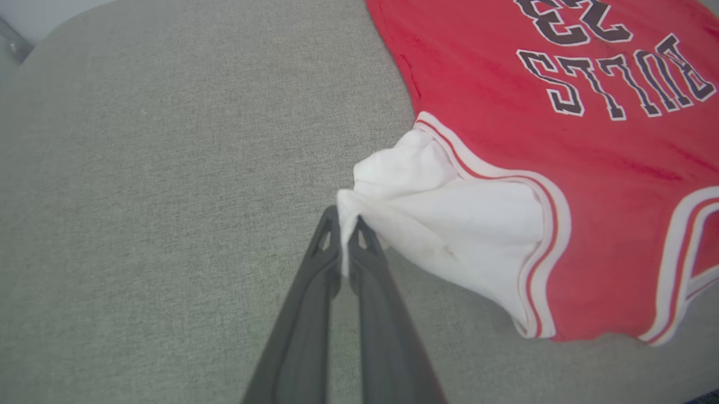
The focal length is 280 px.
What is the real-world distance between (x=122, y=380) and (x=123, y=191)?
0.11m

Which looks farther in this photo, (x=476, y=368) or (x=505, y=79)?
(x=505, y=79)

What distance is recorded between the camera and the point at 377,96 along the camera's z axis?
20.4cm

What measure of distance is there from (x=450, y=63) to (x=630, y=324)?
20.2 centimetres

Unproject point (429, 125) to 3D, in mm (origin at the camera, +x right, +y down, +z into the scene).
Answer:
(47, -45, 185)

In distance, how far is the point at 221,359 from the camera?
5.33 inches

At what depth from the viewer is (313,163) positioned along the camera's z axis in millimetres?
180

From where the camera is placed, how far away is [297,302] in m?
0.07

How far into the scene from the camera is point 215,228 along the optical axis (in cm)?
16.2

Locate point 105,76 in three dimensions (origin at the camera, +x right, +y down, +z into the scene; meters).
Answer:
(-0.229, -0.105, 0.235)

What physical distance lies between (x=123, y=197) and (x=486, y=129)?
0.25 metres

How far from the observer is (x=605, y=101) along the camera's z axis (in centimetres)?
19.7

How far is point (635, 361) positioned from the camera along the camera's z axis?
134mm

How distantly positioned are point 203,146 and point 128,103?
0.298ft

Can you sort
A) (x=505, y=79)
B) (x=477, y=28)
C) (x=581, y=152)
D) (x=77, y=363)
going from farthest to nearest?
(x=477, y=28) → (x=505, y=79) → (x=581, y=152) → (x=77, y=363)

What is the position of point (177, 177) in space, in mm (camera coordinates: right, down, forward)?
(-120, -11, 178)

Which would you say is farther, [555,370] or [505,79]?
[505,79]

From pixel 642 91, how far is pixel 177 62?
38.3cm

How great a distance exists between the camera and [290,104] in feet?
0.67

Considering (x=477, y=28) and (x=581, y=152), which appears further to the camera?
(x=477, y=28)

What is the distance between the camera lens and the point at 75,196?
17.7 cm

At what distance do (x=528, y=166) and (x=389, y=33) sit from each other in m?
0.16

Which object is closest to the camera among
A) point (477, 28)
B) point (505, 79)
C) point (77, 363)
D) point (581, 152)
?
point (77, 363)
